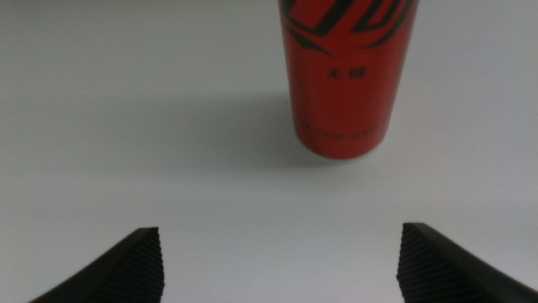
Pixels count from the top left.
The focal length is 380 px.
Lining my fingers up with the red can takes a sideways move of 0.023 meters to the right.
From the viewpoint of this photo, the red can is 0.140 meters away.
